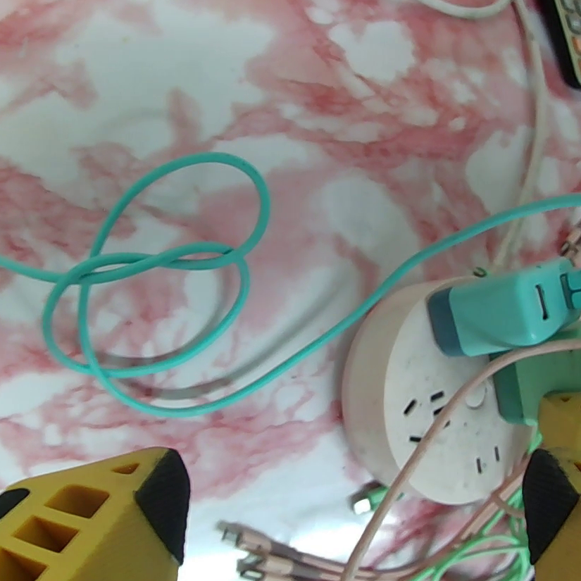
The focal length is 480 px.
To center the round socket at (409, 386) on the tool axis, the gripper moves 29 mm to the right and 44 mm down.
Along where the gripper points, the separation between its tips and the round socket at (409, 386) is 67 mm.
